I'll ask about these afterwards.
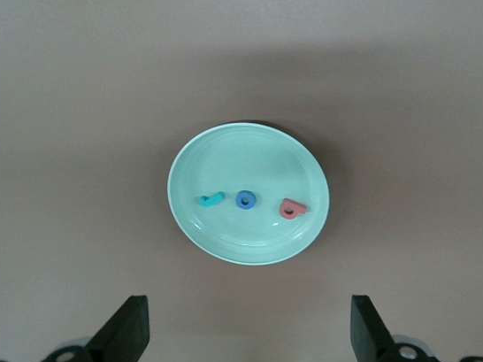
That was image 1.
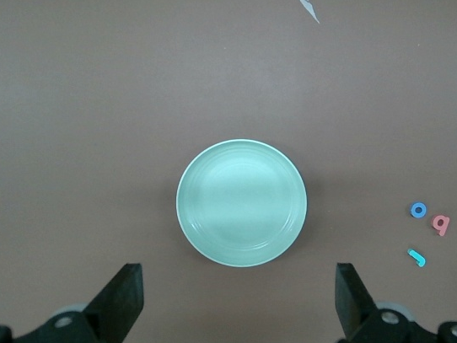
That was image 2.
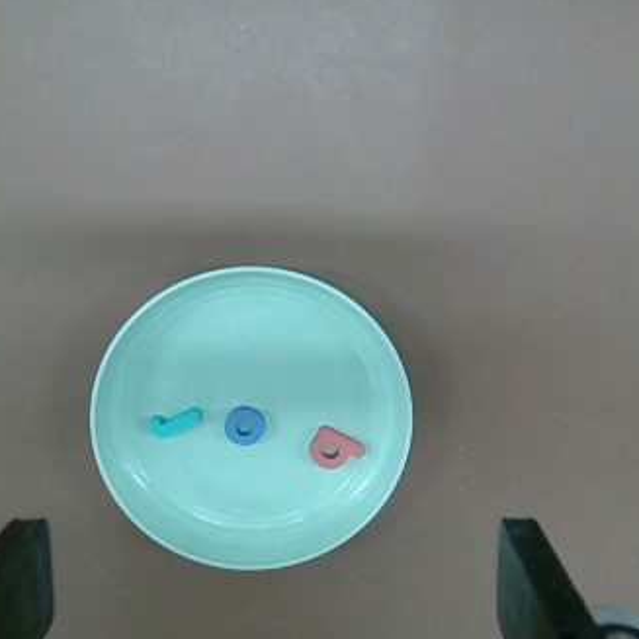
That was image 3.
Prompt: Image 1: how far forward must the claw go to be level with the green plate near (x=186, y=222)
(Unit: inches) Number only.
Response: 10.9

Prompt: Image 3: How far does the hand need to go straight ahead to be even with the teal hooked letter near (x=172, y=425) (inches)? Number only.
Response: 12.1

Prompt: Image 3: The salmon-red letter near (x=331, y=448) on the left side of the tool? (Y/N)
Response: N.

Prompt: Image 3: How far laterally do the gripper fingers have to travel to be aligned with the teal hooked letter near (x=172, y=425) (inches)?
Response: 3.4 left

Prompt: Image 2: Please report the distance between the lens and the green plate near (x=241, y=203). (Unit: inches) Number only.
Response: 20.3

